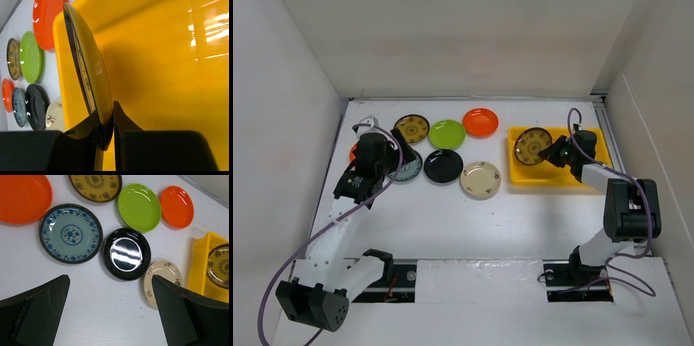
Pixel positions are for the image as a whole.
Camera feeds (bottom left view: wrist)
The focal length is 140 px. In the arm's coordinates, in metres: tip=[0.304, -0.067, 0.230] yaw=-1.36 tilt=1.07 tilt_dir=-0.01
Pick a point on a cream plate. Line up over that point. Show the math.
Cream plate: at (163, 269)
Going straight down, the gripper lands at: (80, 279)
Offset right in the image ~ 0.258 m
Offset up in the image ~ 0.031 m
Image right, in the arm's axes = (cos(yaw), sin(yaw)) = (cos(-1.36), sin(-1.36)) = (0.209, -0.978)
Image up, in the arm's axes = (-sin(yaw), cos(yaw)) = (0.978, 0.209)
Move = offset right * image right + offset up * image up = 0.258 * (0.209, -0.978) + 0.031 * (0.978, 0.209) = (0.084, -0.246) m
New position = tip + move = (0.304, -0.067) + (0.084, -0.246) = (0.388, -0.313) m
Distance to move = sqrt(0.084**2 + (-0.246)**2) = 0.260 m
Lined up to begin with (within 0.02 m)? 0.260 >= 0.02, so no
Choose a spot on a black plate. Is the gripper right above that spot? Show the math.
Black plate: at (127, 254)
Going straight down, the gripper lands at: (80, 279)
Offset right in the image ~ 0.128 m
Offset up in the image ~ 0.072 m
Image right, in the arm's axes = (cos(yaw), sin(yaw)) = (cos(-1.36), sin(-1.36)) = (0.209, -0.978)
Image up, in the arm's axes = (-sin(yaw), cos(yaw)) = (0.978, 0.209)
Move = offset right * image right + offset up * image up = 0.128 * (0.209, -0.978) + 0.072 * (0.978, 0.209) = (0.097, -0.110) m
New position = tip + move = (0.304, -0.067) + (0.097, -0.110) = (0.401, -0.177) m
Distance to move = sqrt(0.097**2 + (-0.110)**2) = 0.147 m
Lined up (within 0.02 m)? 0.147 >= 0.02, so no
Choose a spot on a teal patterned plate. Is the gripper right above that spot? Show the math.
Teal patterned plate: at (70, 233)
Going straight down, the gripper lands at: (80, 279)
Offset right in the image ~ -0.028 m
Offset up in the image ~ 0.116 m
Image right, in the arm's axes = (cos(yaw), sin(yaw)) = (cos(-1.36), sin(-1.36)) = (0.209, -0.978)
Image up, in the arm's axes = (-sin(yaw), cos(yaw)) = (0.978, 0.209)
Move = offset right * image right + offset up * image up = -0.028 * (0.209, -0.978) + 0.116 * (0.978, 0.209) = (0.108, 0.052) m
New position = tip + move = (0.304, -0.067) + (0.108, 0.052) = (0.412, -0.015) m
Distance to move = sqrt(0.108**2 + 0.052**2) = 0.120 m
Lined up (within 0.02 m)? 0.120 >= 0.02, so no
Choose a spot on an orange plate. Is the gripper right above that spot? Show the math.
Orange plate: at (21, 196)
Going straight down, the gripper lands at: (80, 279)
Offset right in the image ~ -0.139 m
Offset up in the image ~ 0.187 m
Image right, in the arm's axes = (cos(yaw), sin(yaw)) = (cos(-1.36), sin(-1.36)) = (0.209, -0.978)
Image up, in the arm's axes = (-sin(yaw), cos(yaw)) = (0.978, 0.209)
Move = offset right * image right + offset up * image up = -0.139 * (0.209, -0.978) + 0.187 * (0.978, 0.209) = (0.154, 0.175) m
New position = tip + move = (0.304, -0.067) + (0.154, 0.175) = (0.458, 0.108) m
Distance to move = sqrt(0.154**2 + 0.175**2) = 0.233 m
Lined up (within 0.02 m)? 0.233 >= 0.02, so no
